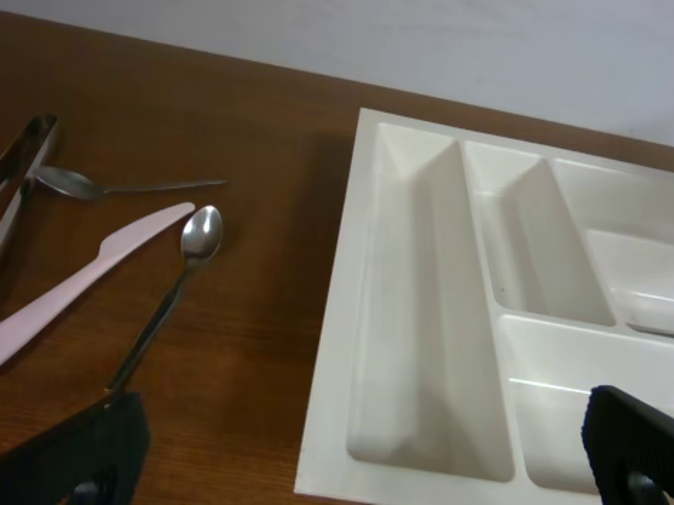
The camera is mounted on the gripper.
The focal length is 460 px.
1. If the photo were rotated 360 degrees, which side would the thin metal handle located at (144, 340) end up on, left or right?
left
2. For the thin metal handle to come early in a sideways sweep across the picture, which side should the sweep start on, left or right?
left
